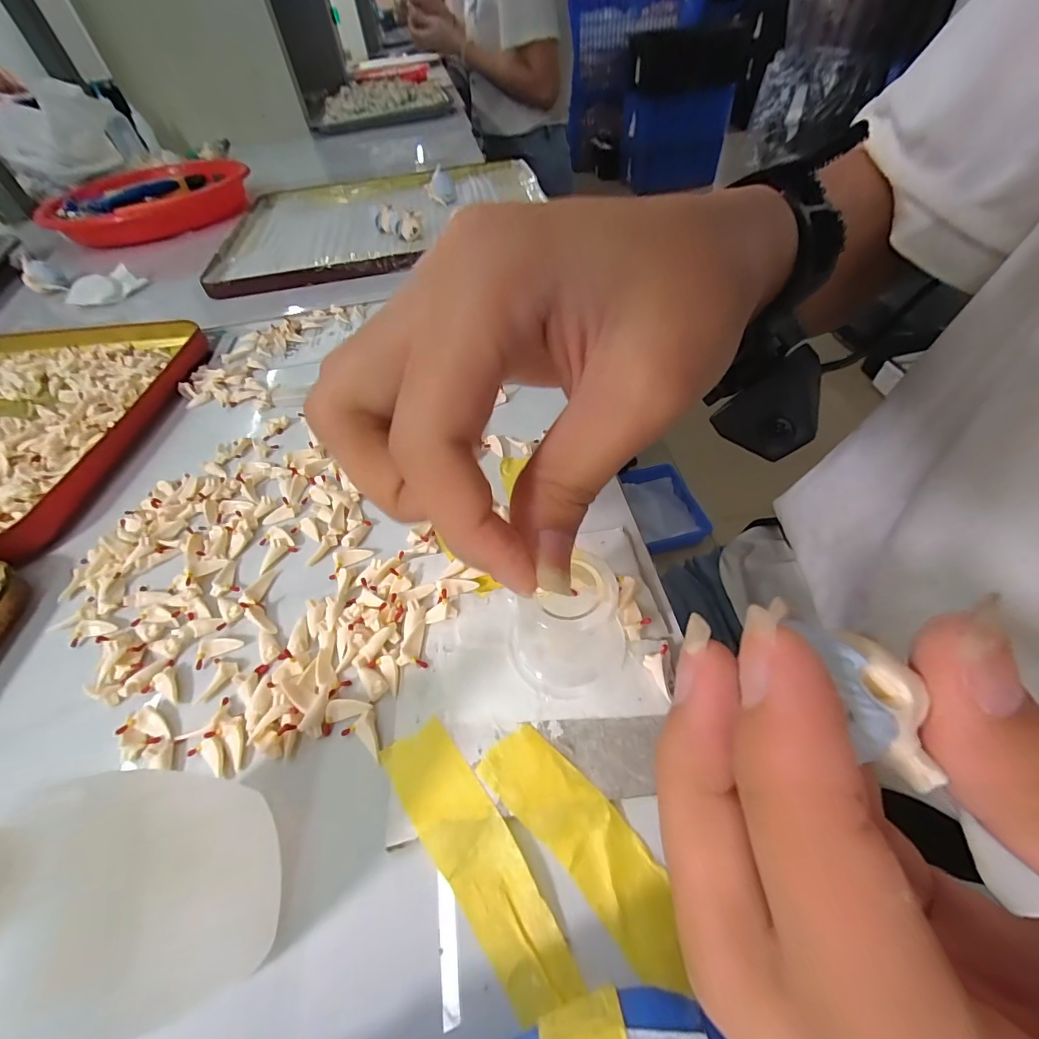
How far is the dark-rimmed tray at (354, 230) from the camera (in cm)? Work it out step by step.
Edge pixels: (217, 252), (545, 199)
Actual size ≈ 32.8 cm
Size in pixels = sqrt((545 - 217)^2 + (252 - 199)^2) = 332 px
Focal length ≈ 440 px
Depth = focal length * actual size / size in pixels = 440 * 32.8 / 332 = 43.5 cm
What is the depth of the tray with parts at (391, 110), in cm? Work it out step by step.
Edge pixels: (312, 125), (454, 102)
Actual size ≈ 26.9 cm
Size in pixels = sqrt((454 - 312)^2 + (125 - 102)^2) = 144 px
Depth = focal length * actual size / size in pixels = 440 * 26.9 / 144 = 82.2 cm
